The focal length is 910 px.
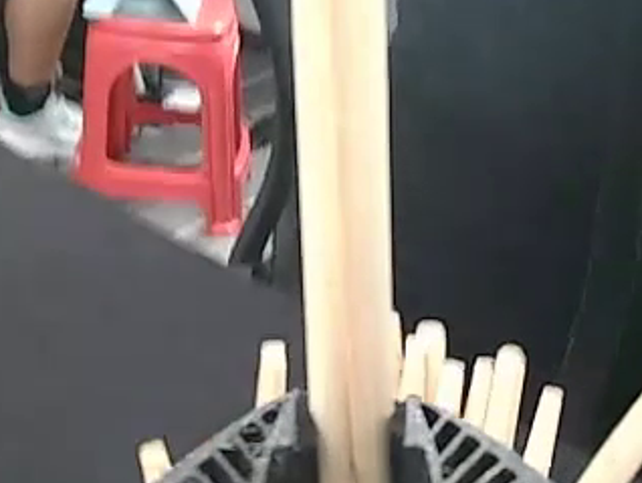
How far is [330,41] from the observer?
0.374 ft

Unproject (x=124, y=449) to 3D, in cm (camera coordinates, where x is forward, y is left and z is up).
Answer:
(40.9, 8.5, -9.1)

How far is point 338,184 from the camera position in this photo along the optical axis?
11.8cm

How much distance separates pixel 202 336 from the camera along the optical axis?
467 millimetres

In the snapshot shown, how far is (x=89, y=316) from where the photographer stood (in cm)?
47.6

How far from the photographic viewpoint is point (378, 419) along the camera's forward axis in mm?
127

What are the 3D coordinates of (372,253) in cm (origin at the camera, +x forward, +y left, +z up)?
(12.1, -0.7, -0.2)

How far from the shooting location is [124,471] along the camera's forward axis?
399 millimetres

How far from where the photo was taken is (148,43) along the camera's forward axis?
1.392 meters

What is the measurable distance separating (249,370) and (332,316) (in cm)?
33.3

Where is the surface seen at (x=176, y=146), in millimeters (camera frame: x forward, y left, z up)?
(1677, 256, 169)

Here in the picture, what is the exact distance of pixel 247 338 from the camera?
1.530 feet

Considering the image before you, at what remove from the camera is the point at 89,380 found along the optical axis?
43.9cm
